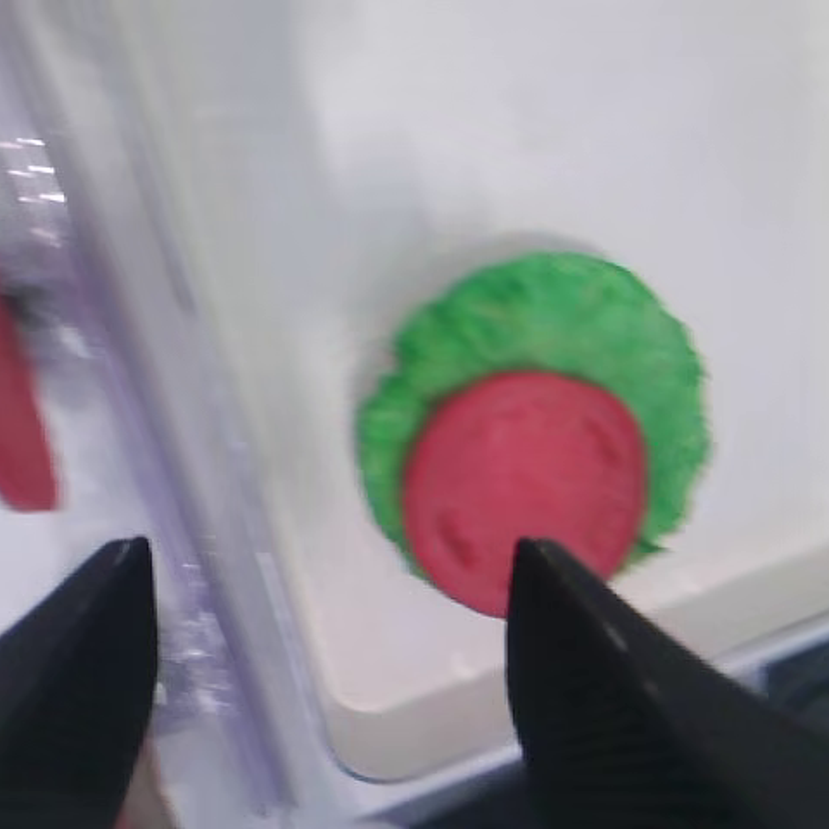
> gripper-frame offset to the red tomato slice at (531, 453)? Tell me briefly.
You'd move 6.3 cm right, 4.8 cm down and 13.4 cm forward.
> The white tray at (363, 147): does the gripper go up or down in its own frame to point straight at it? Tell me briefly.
Move the gripper up.
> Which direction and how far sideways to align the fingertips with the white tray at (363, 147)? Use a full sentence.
The off-center distance of the white tray at (363, 147) from the gripper centerline is 1.1 cm right.
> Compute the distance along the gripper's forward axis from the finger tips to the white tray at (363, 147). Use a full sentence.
Depth-wise, along the approach, the white tray at (363, 147) lies in front of the fingers by 15.4 cm.
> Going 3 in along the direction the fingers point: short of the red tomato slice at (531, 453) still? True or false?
True
